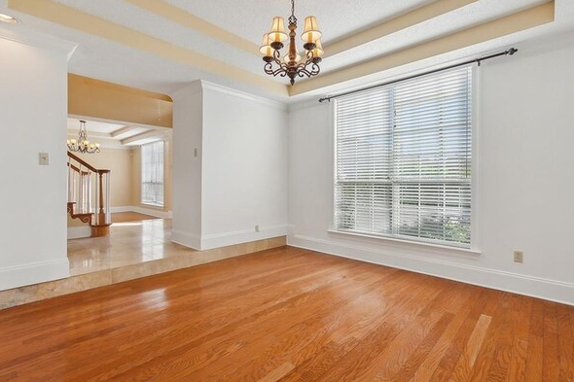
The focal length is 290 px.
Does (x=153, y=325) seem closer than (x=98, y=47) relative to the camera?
Yes

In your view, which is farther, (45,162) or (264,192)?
(264,192)

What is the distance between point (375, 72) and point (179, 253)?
3.69 m

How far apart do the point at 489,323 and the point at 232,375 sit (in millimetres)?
2187

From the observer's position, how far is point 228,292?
3.17 meters

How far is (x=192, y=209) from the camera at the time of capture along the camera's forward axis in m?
4.51

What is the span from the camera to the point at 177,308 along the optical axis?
8.97ft

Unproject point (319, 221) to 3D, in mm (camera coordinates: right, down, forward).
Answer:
(574, 529, 5103)

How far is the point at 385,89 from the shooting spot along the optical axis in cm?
421

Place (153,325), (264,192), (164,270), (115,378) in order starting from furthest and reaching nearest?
(264,192)
(164,270)
(153,325)
(115,378)

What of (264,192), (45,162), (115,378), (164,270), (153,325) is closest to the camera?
(115,378)

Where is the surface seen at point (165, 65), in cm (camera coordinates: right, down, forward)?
(-151, -157, 357)

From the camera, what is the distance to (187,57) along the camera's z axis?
3.59m

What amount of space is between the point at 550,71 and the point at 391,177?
200 centimetres

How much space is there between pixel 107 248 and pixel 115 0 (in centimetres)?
334

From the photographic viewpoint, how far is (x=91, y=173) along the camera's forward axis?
550cm

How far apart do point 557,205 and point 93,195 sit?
686 cm

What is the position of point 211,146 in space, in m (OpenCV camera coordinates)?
(-1.16, -0.69, 4.43)

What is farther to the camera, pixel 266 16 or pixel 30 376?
pixel 266 16

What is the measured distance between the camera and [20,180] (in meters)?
2.79

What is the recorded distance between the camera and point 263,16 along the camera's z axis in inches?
121

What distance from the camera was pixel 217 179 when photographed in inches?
178

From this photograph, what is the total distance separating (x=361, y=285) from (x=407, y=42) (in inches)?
114
